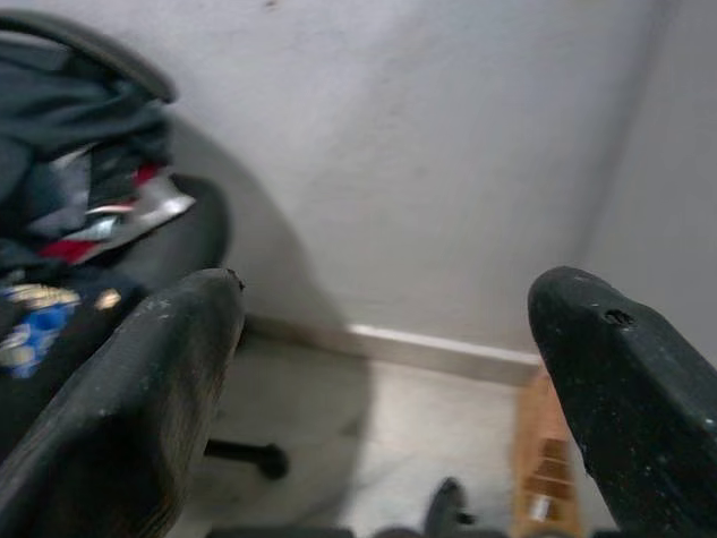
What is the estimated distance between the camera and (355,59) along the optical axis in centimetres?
58.2

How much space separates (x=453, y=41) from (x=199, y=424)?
559mm

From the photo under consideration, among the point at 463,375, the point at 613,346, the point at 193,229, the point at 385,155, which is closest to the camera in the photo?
the point at 613,346

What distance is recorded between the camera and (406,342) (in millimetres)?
911

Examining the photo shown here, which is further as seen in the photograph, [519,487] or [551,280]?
[519,487]

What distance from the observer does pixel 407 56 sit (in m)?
0.56

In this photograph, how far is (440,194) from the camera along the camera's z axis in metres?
0.68

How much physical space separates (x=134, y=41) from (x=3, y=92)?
22.5 centimetres

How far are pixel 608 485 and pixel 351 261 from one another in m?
0.75

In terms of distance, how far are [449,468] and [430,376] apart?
18.0 cm

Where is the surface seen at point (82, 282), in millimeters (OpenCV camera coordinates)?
(-273, 14, 450)

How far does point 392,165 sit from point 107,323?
423 millimetres

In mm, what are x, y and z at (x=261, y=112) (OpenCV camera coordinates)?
(-142, -227, 665)

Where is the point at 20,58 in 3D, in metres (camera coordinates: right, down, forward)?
(-0.373, -0.233, 0.503)

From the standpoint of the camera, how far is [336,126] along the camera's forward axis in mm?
651

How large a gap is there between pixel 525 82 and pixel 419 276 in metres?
0.36

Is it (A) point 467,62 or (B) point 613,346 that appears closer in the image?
(B) point 613,346

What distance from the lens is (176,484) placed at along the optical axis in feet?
0.22

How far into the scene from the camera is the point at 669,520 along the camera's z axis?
0.06 metres

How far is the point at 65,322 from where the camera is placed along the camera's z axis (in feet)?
1.34

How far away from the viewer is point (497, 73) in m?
0.54

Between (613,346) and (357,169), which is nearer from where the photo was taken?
(613,346)

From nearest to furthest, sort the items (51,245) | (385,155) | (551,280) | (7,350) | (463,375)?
(551,280), (7,350), (51,245), (385,155), (463,375)
